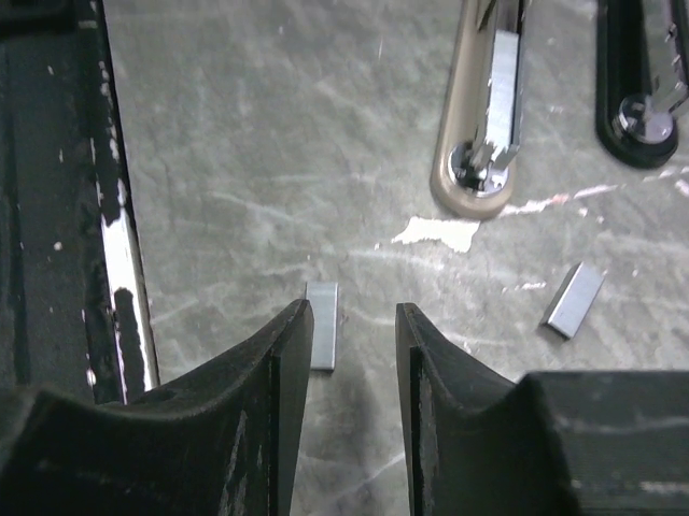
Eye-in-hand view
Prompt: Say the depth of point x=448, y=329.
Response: 18.8 cm.

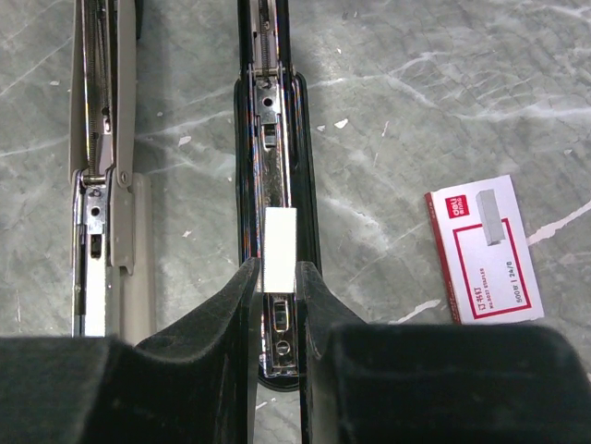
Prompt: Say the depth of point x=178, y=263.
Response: 20.6 cm.

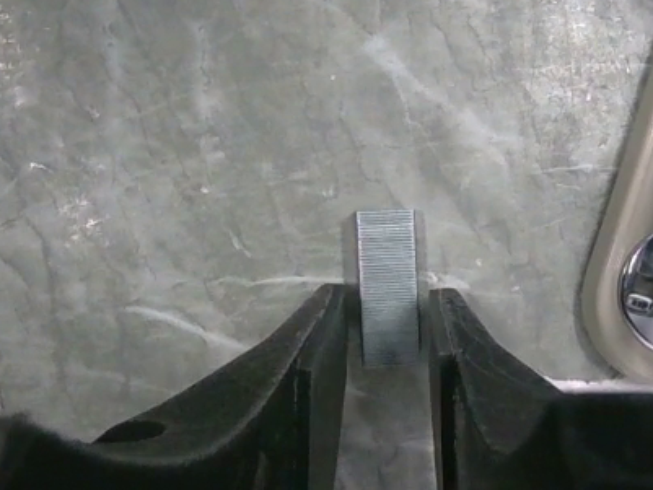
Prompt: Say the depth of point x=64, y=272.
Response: 15.6 cm.

